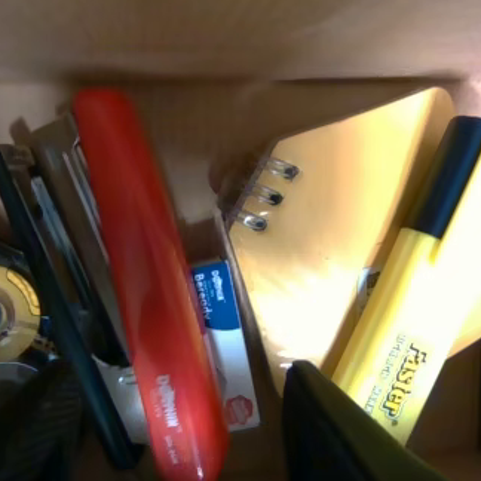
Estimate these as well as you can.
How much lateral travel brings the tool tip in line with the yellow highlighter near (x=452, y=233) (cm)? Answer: right 7.1 cm
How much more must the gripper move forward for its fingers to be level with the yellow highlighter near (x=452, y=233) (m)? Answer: 0.038 m
